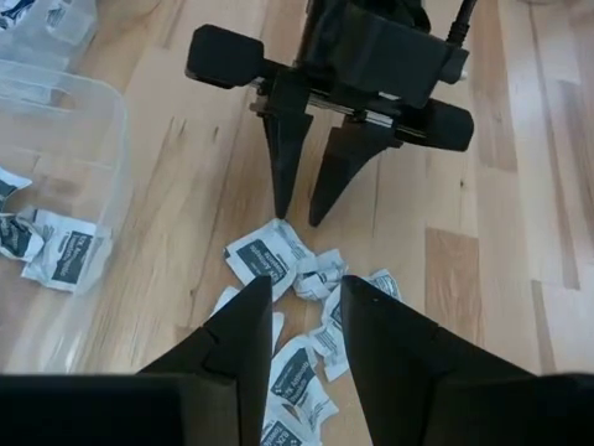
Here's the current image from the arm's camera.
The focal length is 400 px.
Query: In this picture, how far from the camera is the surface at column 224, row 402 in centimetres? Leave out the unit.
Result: 4.8
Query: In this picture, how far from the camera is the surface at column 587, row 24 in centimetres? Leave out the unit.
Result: 50.2
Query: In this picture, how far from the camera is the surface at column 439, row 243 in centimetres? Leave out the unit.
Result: 32.7
